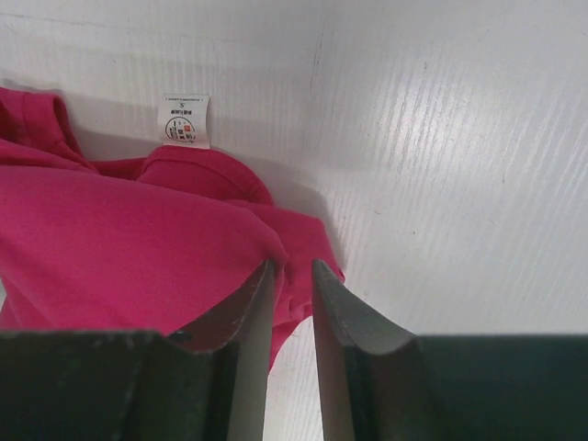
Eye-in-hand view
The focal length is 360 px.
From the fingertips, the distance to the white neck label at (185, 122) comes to 95 mm.
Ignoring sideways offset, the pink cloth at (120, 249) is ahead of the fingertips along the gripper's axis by 10 mm.
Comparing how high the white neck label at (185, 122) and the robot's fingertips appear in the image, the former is higher.
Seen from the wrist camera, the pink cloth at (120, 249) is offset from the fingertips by 75 mm to the left.
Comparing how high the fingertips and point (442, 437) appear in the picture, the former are higher.
